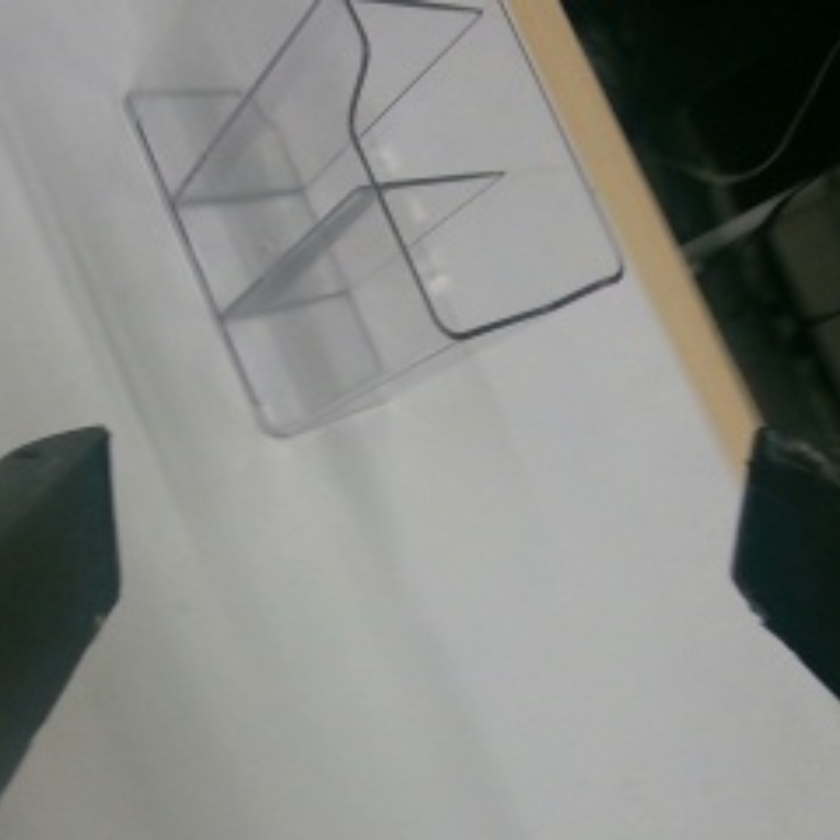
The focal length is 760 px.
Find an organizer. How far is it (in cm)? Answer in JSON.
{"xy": [442, 253], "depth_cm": 23.6}
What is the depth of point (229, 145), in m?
0.212
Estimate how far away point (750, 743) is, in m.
0.339
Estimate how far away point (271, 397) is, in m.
0.241
